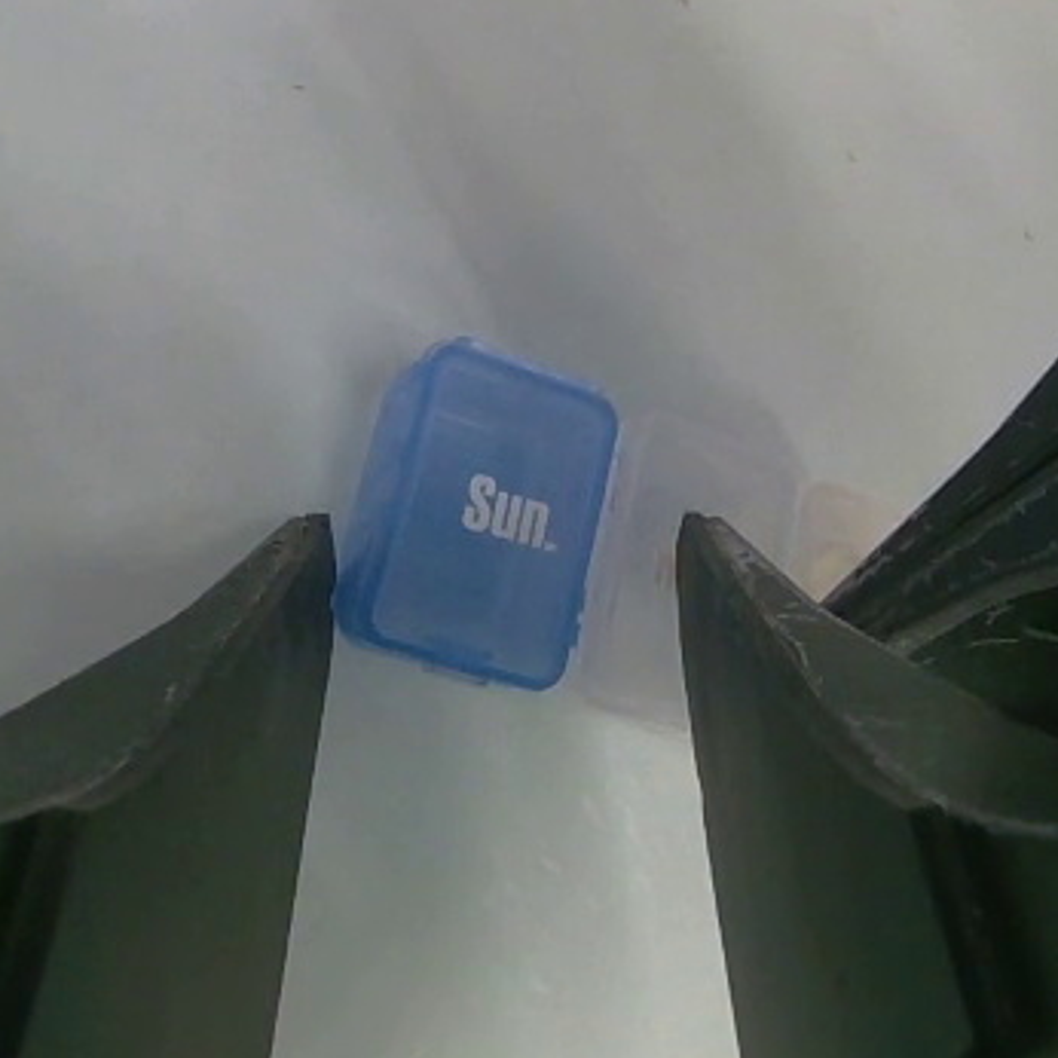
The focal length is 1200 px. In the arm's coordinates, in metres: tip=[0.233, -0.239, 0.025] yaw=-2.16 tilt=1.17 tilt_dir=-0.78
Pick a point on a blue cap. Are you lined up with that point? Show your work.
Blue cap: pixel (469, 539)
Where the gripper would land if lowered straight down: (503, 506)
Gap right in the picture ≈ -0.005 m
Gap up in the picture ≈ -0.005 m
Picture right, in the arm's axes = (cos(yaw), sin(yaw)) = (cos(-2.16), sin(-2.16)) = (-0.556, -0.831)
Picture up, in the arm's axes = (-sin(yaw), cos(yaw)) = (0.831, -0.556)
Move = gap right × picture right + gap up × picture up = -0.005 × (-0.556, -0.831) + (-0.005) × (0.831, -0.556) = (-0.001, 0.007) m
Goal = tip + move = (0.233, -0.239) + (-0.001, 0.007) = (0.232, -0.232) m
Length of the move = √((-0.001)² + 0.007²) = 0.007 m
Lined up (within 0.02 m)? 0.007 < 0.02, so yes
